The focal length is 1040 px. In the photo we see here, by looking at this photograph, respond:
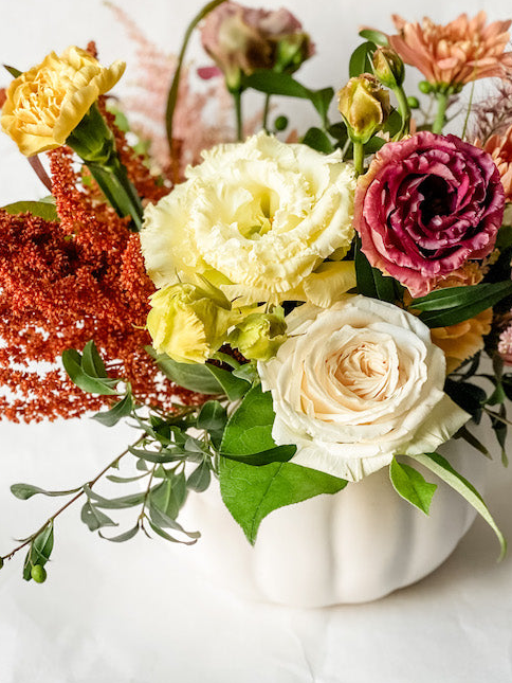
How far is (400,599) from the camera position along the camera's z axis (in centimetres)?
75

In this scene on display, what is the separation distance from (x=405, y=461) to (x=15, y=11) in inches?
22.8

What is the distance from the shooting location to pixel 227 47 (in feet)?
2.61

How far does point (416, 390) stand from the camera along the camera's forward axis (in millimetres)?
530

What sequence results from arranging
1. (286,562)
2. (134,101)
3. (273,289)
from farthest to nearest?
(134,101)
(286,562)
(273,289)

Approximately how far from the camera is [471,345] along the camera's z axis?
23.2 inches

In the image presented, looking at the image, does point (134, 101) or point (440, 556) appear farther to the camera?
point (134, 101)

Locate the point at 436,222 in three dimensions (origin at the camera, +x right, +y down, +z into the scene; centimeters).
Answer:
(9, -6, 50)

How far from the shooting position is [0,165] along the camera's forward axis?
38.5 inches

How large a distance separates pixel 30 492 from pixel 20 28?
0.51 meters

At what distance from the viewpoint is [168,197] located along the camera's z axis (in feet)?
1.88

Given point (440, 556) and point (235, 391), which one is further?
point (440, 556)

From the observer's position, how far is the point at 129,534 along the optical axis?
0.65 metres

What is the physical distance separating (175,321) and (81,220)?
0.10 m

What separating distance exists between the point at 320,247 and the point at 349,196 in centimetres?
3

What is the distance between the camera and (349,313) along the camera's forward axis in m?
0.55

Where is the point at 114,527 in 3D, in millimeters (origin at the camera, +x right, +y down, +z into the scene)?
(-116, 153, 868)

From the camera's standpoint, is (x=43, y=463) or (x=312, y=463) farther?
(x=43, y=463)

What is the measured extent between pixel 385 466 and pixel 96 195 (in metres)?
0.25

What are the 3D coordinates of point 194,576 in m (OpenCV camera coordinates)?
(-0.05, 0.18, 0.80)

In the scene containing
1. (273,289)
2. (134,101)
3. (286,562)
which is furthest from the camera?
(134,101)

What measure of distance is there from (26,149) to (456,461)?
323mm

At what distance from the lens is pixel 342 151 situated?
57 cm
